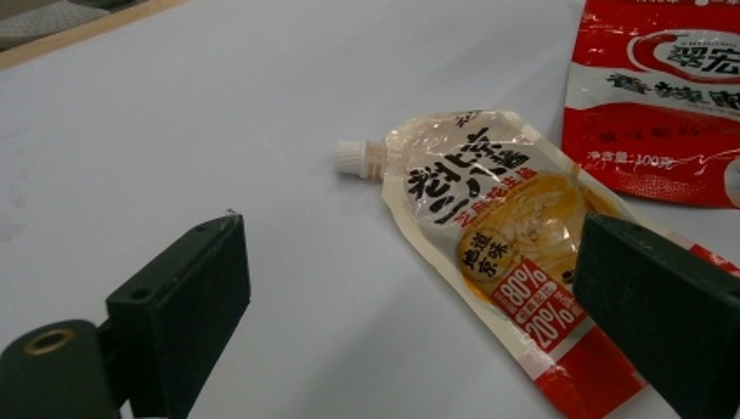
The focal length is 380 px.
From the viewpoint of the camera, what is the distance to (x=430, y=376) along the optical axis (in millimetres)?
145

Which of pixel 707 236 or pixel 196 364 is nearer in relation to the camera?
pixel 196 364

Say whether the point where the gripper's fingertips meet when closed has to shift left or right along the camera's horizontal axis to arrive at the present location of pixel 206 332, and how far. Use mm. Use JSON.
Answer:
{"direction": "left", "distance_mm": 42}

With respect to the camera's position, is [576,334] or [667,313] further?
[576,334]

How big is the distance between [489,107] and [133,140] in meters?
0.227

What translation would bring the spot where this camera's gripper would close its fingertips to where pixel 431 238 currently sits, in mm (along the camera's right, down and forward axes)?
(20, 6, 66)

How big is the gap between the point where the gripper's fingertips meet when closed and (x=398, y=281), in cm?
6.2

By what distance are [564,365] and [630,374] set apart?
0.020 m

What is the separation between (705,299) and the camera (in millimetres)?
63

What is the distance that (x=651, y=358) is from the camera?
7.4cm

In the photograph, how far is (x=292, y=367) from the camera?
150mm

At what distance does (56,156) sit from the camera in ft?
0.763

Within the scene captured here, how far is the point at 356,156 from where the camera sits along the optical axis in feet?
0.653

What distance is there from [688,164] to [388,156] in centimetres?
14.6

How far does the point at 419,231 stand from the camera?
0.605 ft

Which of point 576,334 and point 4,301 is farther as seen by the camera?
point 4,301

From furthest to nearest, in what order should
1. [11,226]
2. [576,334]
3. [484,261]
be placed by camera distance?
[11,226] > [484,261] > [576,334]

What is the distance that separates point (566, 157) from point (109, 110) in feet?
0.948

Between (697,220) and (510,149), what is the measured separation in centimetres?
9.4

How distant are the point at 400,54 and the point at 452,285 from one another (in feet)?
0.629

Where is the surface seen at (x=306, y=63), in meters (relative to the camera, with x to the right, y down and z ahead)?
(-0.048, -0.109, 0.283)

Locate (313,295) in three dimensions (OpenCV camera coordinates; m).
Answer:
(-0.025, 0.038, 0.168)

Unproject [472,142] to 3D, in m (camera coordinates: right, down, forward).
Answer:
(0.056, -0.037, 0.209)

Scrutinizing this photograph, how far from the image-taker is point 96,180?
21.8 centimetres

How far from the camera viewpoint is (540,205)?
16.6 centimetres

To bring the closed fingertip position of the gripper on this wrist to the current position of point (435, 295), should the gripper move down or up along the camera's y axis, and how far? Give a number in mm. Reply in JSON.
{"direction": "down", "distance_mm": 30}

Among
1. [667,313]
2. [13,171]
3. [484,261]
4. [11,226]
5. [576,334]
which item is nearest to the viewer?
[667,313]
